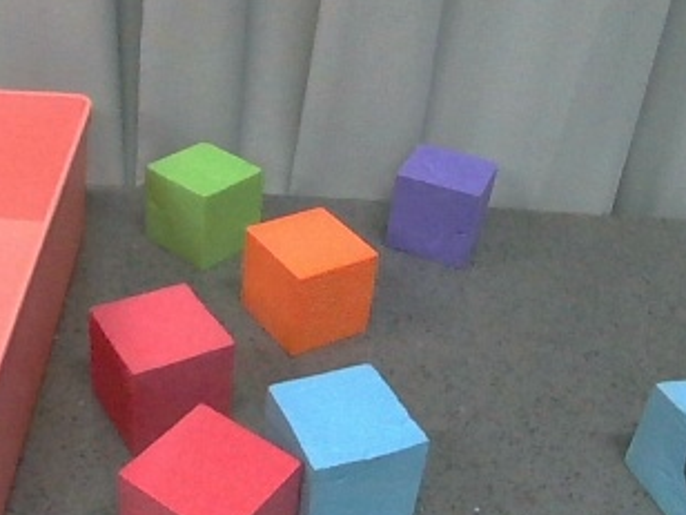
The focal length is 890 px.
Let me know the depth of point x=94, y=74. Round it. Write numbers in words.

Twenty-six inches.

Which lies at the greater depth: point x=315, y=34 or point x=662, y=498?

Point x=315, y=34.

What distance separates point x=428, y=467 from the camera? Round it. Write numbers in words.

Nineteen inches.

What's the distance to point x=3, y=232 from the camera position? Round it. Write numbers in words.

Twenty-five inches.

